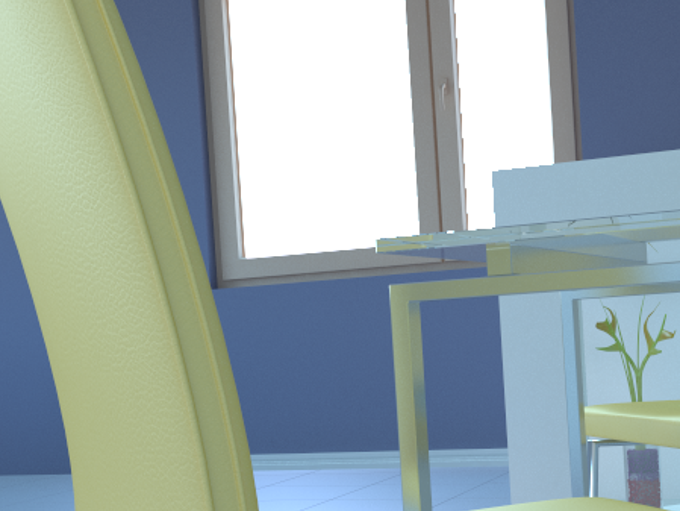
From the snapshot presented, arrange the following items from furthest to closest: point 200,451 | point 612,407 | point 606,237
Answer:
point 612,407, point 606,237, point 200,451

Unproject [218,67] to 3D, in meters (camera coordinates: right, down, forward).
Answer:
(-0.47, -0.73, 5.30)

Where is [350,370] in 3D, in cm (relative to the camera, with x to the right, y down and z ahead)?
(4, 43, 502)

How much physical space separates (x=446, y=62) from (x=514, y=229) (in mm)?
3976

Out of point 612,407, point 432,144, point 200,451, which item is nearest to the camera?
point 200,451

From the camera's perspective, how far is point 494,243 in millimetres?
1059

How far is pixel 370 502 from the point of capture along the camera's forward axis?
13.1 feet

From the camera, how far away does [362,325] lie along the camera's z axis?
5001 millimetres

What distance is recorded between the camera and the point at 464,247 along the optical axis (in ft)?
3.59

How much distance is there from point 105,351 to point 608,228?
0.51 metres

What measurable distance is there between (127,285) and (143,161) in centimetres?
6

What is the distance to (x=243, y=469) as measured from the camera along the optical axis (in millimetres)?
559

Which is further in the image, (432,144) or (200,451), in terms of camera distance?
(432,144)

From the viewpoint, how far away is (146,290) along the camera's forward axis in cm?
56

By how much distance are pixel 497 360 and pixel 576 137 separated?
83 cm

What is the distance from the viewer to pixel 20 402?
5.57 metres

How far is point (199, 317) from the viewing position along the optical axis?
0.56 m

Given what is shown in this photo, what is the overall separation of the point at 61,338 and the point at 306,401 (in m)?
4.41

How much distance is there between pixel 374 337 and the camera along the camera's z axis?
4.98 metres

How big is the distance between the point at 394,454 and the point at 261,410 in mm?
567

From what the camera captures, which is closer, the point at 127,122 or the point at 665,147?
the point at 127,122

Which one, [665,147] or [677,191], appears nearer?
[677,191]

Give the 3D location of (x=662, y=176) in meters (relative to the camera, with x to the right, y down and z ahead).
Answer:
(0.57, -0.14, 2.44)
